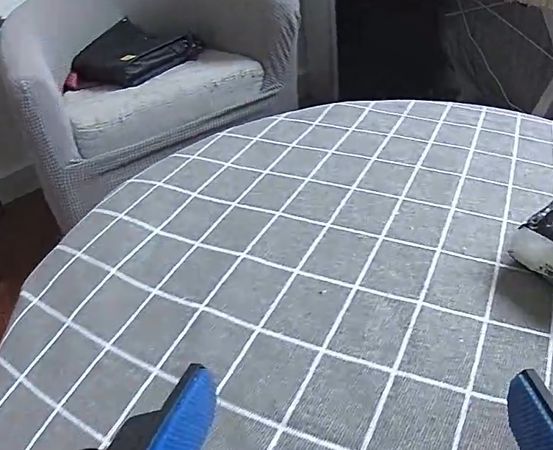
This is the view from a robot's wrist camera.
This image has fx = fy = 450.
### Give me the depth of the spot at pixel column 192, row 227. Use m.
0.271m.

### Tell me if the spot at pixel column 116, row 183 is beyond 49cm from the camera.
Yes.

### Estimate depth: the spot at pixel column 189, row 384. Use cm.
10.5cm.

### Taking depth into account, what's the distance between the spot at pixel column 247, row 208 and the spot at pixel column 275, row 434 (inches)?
5.9in.

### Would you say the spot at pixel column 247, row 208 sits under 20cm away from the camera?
No.

